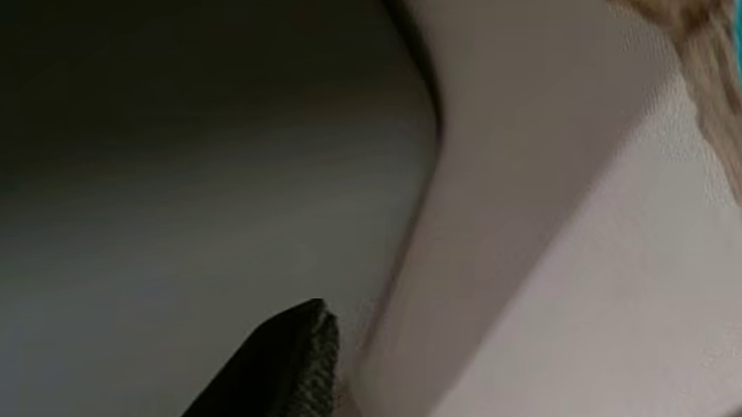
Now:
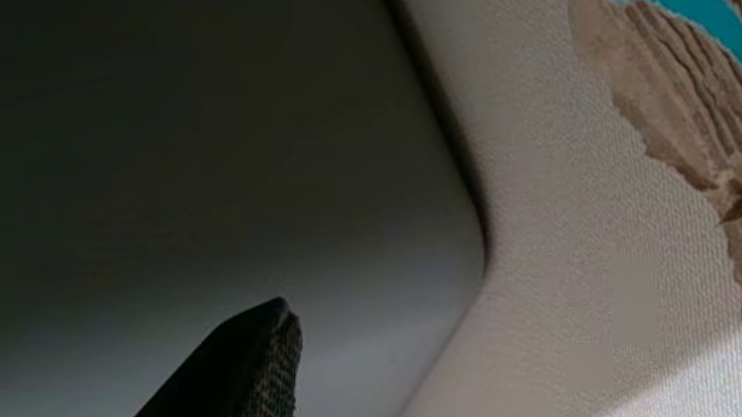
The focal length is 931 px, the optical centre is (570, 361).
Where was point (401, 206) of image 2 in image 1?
[364, 78]
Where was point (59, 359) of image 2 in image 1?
[63, 200]
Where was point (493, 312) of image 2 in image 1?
[455, 189]
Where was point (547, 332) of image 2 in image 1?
[504, 187]
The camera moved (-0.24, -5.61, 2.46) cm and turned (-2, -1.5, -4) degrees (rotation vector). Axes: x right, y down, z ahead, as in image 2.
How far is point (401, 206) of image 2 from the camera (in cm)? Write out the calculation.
Match in image 1: (364, 78)
Lens distortion: small
With the camera's turn undone = (364, 78) rotated by (2, 1.5, 4) degrees = (409, 31)
Disparity in y = 31 - 206 = -175 px
Pixels from centre = 31 - 361 = -330 px
Depth = (focal length × move down - pixels from centre × move ahead) / disparity = (931 × (-5.61) - (-330) × 2.46) / (-175) = (-5222.91 - (-811.8)) / (-175) = -4411.11 / (-175) = 25.2 cm
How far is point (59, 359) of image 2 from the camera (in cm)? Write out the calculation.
Match in image 1: (63, 200)
Lens distortion: small
With the camera's turn undone = (63, 200) rotated by (2, 1.5, 4) degrees = (104, 135)
Disparity in y = 135 - 359 = -224 px
Pixels from centre = 135 - 361 = -226 px
Depth = (focal length × move down - pixels from centre × move ahead) / disparity = (931 × (-5.61) - (-226) × 2.46) / (-224) = (-5222.91 - (-555.96)) / (-224) = -4666.95 / (-224) = 20.8 cm
